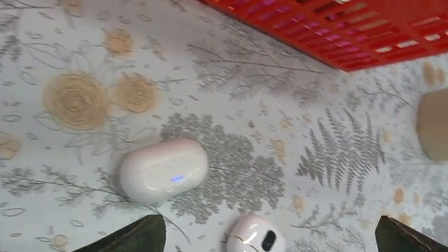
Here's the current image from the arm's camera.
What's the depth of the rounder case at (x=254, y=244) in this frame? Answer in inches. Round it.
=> 12 inches.
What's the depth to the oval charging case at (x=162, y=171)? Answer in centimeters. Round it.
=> 26 centimeters.
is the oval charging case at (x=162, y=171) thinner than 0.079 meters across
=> Yep.
